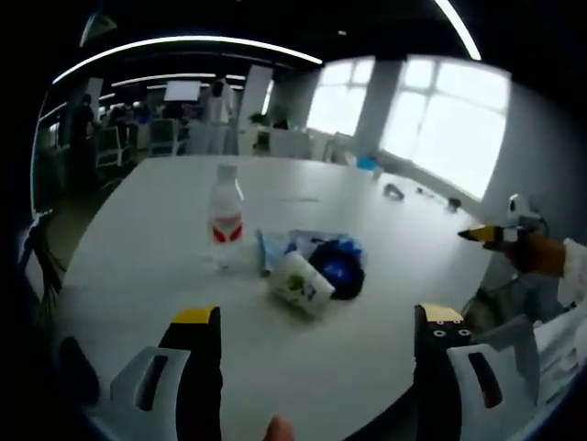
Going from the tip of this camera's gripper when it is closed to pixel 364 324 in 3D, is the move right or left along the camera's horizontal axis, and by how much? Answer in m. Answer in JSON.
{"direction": "right", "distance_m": 0.086}

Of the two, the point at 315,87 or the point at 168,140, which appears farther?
the point at 315,87

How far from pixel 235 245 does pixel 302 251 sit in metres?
0.126

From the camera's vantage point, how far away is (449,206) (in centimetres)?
133.1

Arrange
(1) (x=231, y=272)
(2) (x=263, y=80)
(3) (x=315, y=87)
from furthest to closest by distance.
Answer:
1. (2) (x=263, y=80)
2. (3) (x=315, y=87)
3. (1) (x=231, y=272)

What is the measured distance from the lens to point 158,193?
0.456m

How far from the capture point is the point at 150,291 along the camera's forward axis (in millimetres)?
212

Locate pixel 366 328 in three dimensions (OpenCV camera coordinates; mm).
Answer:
(85, 161, 269)

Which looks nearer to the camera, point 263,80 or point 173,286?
point 173,286

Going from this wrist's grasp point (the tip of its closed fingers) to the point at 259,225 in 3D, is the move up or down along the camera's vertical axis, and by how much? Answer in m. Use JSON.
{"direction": "up", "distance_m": 0.051}

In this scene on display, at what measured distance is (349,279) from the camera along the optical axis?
350mm

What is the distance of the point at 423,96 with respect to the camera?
1915 millimetres

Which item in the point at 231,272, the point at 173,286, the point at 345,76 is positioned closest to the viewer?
the point at 173,286

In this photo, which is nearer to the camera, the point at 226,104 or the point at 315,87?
the point at 226,104

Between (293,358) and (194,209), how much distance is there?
423 millimetres

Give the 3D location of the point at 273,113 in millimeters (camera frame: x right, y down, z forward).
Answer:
(-1225, -3571, 5382)

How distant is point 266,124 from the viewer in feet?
10.606

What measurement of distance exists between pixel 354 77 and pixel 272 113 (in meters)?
3.314

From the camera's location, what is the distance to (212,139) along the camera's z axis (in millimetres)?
1351

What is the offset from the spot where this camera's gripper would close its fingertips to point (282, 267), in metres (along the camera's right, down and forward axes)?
(-0.038, 0.008, 0.141)

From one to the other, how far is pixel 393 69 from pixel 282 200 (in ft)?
10.435

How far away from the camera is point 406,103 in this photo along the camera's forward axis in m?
2.168

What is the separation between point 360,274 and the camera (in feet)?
1.171

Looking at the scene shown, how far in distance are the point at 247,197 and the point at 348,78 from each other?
3.831m

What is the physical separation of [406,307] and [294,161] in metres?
1.042

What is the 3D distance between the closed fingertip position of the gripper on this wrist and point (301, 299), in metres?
0.137

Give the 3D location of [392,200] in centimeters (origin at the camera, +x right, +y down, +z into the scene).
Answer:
(40.3, -12.7, 92.2)
